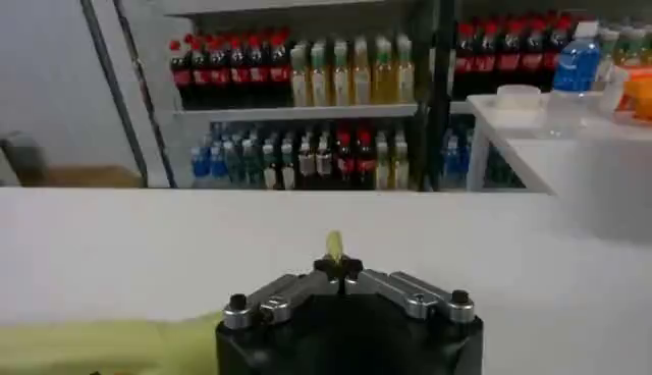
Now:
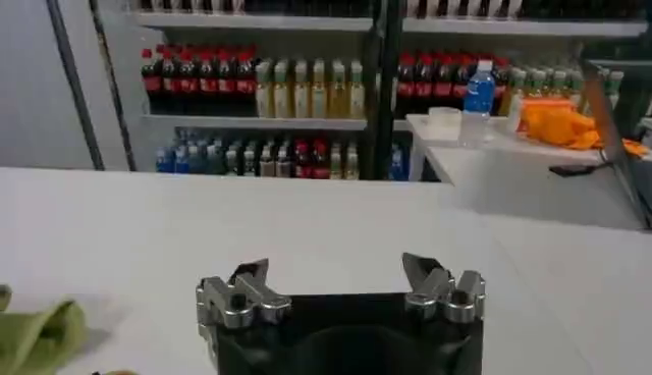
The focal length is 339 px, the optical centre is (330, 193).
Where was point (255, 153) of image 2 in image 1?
[293, 146]
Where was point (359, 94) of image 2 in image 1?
[407, 74]
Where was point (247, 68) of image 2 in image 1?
[280, 54]
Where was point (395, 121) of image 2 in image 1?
[452, 104]
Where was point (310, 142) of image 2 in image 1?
[352, 131]
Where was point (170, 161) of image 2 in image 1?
[206, 159]
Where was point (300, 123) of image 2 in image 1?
[341, 112]
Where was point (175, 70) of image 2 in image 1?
[205, 61]
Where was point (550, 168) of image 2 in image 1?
out of view
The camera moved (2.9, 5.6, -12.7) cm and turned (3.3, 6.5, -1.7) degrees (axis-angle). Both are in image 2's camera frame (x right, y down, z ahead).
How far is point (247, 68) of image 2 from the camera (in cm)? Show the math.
Same point in image 1: (280, 54)
Lens distortion: small
Without the rotation = (280, 54) rotated by (-3.3, -6.5, 1.7) degrees = (245, 71)
Parallax in y = 71 − 68 = 3 px, too small to triangulate
Depth by eye ≈ 126.1 cm
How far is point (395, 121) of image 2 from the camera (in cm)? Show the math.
Same point in image 1: (452, 104)
Lens distortion: small
Without the rotation = (452, 104) rotated by (-3.3, -6.5, 1.7) degrees = (411, 130)
Parallax in x = 411 − 395 = 16 px
Pixels from centre = 411 − 330 = 81 px
Depth = (focal length × move right − pixels from centre × move ahead) / parallax = (339 × 2.9 − 81 × (-12.7)) / 16 = (983.1 − (-1028.7)) / 16 = 2011.8 / 16 = 125.7 cm
